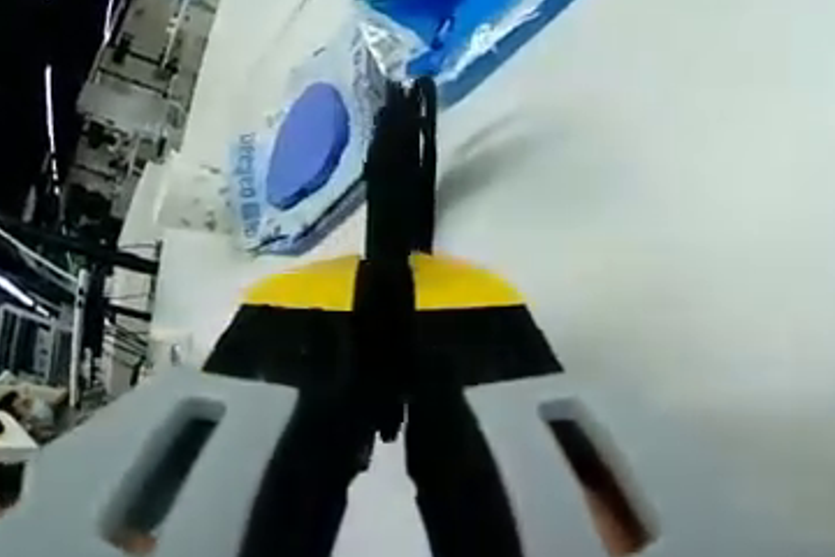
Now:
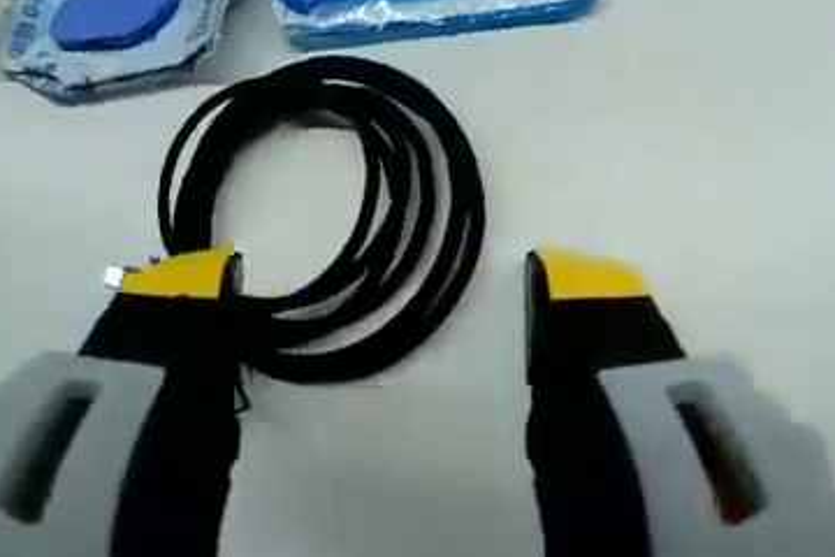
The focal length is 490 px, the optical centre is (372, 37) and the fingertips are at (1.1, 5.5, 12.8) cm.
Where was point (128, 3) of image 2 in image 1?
[312, 144]
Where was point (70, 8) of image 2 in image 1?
[274, 172]
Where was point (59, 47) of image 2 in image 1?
[278, 209]
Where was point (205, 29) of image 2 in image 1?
[364, 134]
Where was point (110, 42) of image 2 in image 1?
[311, 185]
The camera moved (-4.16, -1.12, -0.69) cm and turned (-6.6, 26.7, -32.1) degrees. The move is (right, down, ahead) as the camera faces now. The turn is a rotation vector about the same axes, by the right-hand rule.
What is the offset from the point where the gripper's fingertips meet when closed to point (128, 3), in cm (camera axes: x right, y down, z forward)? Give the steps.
In image 1: (312, 144)
Lens distortion: too large to triangulate
Depth by eye ≈ 24.6 cm
Right of the camera ≈ -13.5 cm
Down from the camera ≈ -1.9 cm
From the fingertips = (right, down, depth) − fingertips = (-13.5, -1.9, 24.6) − (1.1, 5.5, 12.8) = (-14.6, -7.4, 11.8) cm
Between the fingers? no
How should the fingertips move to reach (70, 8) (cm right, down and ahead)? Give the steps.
In image 1: (274, 172)
Lens distortion: too large to triangulate
Depth by eye ≈ 27.0 cm
Right of the camera ≈ -19.3 cm
Down from the camera ≈ -1.9 cm
From the fingertips = (right, down, depth) − fingertips = (-19.3, -1.9, 27.0) − (1.1, 5.5, 12.8) = (-20.4, -7.4, 14.2) cm
Between the fingers? no
